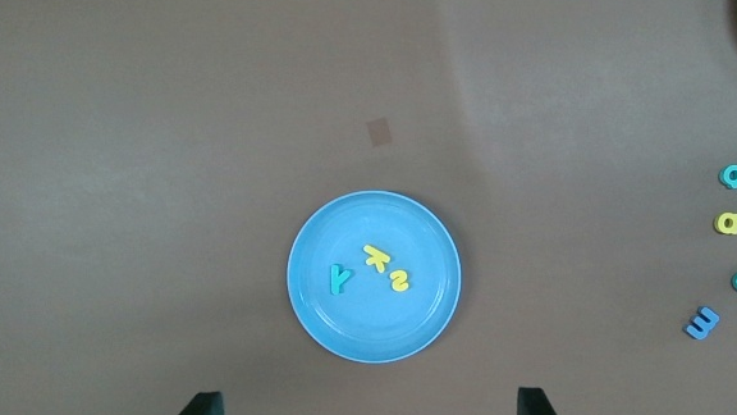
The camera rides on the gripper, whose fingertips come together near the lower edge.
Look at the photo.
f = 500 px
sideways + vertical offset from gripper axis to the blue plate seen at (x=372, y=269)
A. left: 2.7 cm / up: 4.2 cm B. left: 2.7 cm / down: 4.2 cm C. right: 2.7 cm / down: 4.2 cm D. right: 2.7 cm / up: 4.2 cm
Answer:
B.
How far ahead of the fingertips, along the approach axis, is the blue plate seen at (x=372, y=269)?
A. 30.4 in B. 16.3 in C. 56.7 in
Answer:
B.
